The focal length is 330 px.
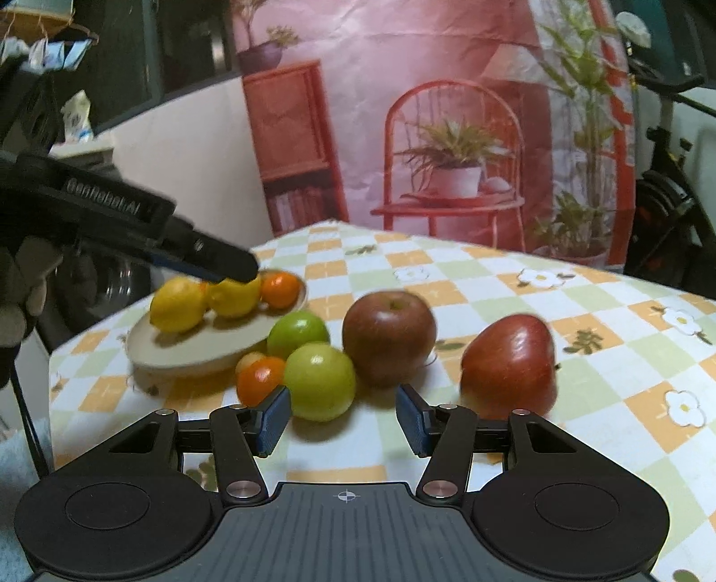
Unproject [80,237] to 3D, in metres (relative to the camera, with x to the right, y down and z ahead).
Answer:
(-0.138, -0.040, 0.133)

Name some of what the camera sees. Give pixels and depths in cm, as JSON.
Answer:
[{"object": "green apple", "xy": [320, 380], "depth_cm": 18.6}]

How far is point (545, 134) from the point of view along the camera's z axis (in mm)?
742

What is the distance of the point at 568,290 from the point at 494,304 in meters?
0.097

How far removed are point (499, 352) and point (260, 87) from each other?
863 millimetres

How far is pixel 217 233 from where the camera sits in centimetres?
120.2

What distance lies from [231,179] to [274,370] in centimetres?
109.9

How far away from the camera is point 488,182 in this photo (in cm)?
82.6

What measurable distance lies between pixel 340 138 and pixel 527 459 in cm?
86.4

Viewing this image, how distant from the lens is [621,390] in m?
0.168

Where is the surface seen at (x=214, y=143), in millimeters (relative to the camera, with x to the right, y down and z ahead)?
(-464, -617, 1039)

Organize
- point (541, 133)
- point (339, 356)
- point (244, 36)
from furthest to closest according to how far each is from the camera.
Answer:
point (541, 133)
point (244, 36)
point (339, 356)

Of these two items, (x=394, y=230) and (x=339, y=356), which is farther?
(x=394, y=230)

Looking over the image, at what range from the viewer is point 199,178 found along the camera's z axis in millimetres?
1099

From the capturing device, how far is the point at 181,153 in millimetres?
1048

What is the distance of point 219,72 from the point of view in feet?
3.302

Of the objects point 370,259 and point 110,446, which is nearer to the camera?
point 110,446

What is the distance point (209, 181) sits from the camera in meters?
1.105
